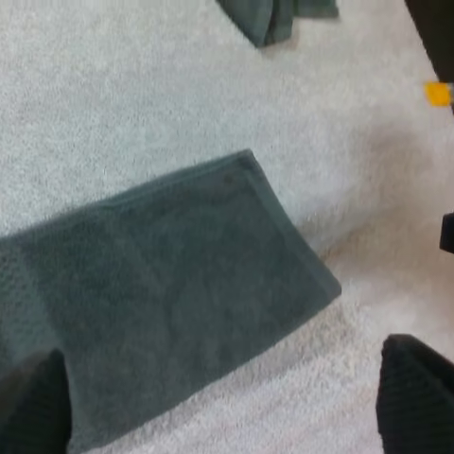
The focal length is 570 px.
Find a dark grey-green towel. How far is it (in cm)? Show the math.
Location: (159, 286)
Edges: (91, 205), (157, 416)
Span in the image = √((157 - 91)² + (416 - 205)²) = 221 px
Real span ≈ 14.5 cm
Depth = focal length × real span / span in the image = 570 × 14.5 / 221 = 37.4 cm
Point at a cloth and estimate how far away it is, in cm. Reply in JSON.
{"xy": [35, 111], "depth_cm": 38.9}
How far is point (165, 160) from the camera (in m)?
0.432
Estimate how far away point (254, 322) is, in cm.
43.0
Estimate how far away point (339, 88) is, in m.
0.563
